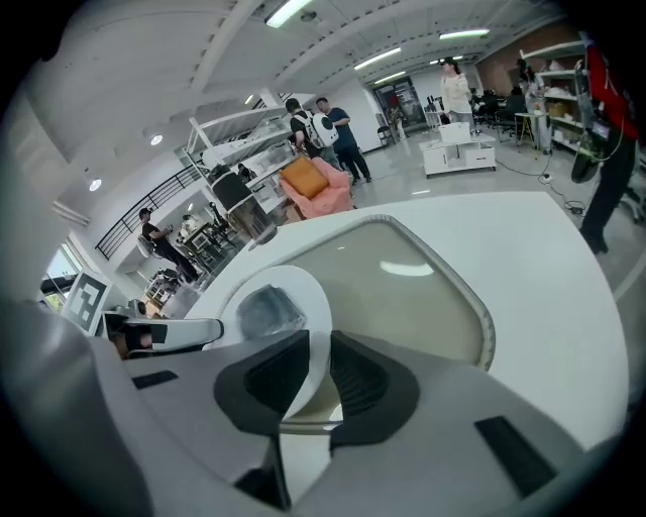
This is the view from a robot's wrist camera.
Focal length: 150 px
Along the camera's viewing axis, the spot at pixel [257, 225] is 42.7 cm out.
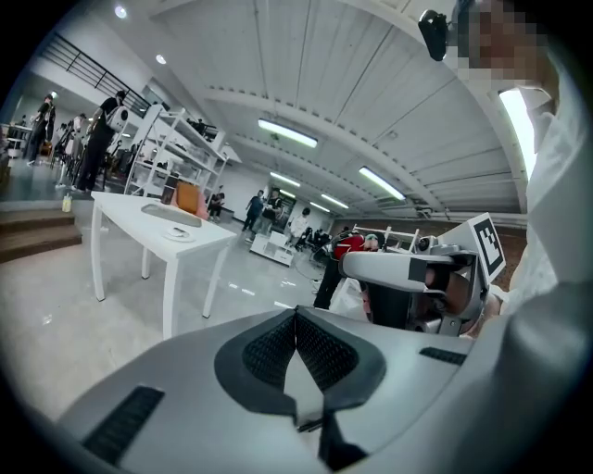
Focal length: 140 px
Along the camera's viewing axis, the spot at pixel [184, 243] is 45.7 cm out.
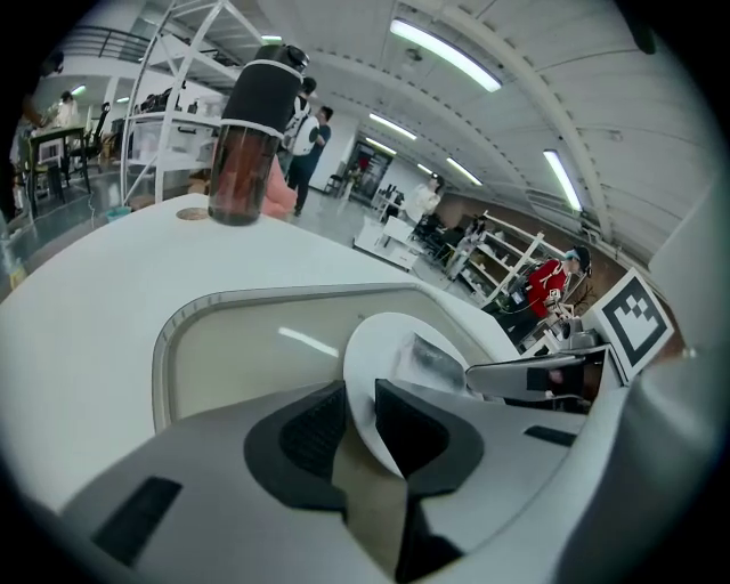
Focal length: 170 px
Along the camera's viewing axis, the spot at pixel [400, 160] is 463.7 cm out.
